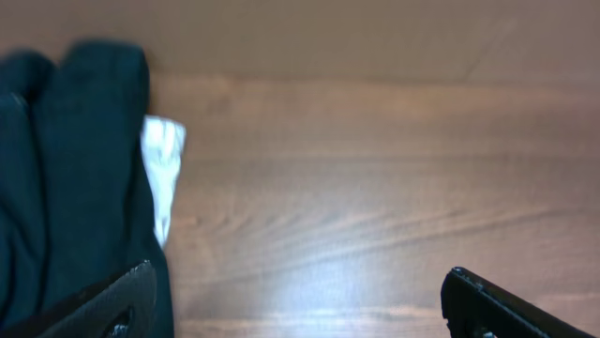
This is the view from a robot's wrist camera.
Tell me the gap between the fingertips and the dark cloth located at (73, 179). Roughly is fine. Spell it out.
Thirty-three centimetres
